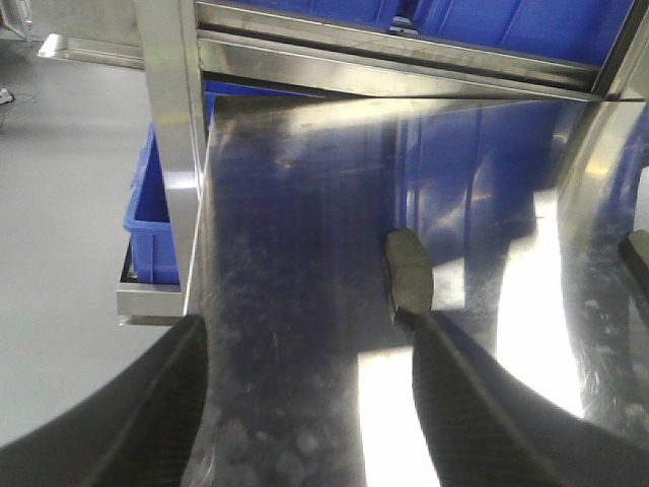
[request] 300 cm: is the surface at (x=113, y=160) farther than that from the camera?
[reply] No.
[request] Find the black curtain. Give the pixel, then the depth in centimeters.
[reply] The camera can't see the black curtain from here.
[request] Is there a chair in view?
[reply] No.
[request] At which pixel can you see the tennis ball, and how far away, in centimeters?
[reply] I can't find the tennis ball in this picture.
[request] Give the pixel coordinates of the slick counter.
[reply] (x=303, y=202)
